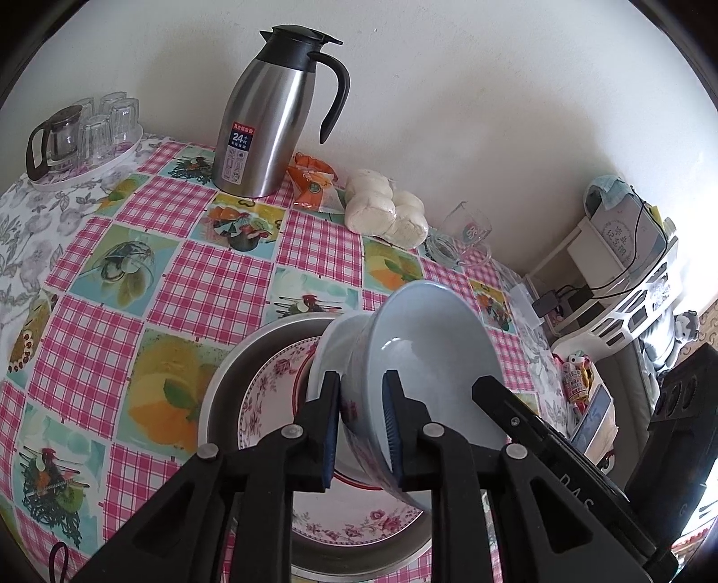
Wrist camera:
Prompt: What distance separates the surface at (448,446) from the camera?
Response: 2.7 in

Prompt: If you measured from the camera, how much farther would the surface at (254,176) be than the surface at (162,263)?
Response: 3.9 in

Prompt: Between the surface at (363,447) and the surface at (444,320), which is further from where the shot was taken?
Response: the surface at (444,320)

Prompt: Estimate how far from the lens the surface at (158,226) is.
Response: 10.9 in

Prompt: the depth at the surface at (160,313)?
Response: 9.0 in

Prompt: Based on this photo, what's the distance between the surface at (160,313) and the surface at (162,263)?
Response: 2.7 in

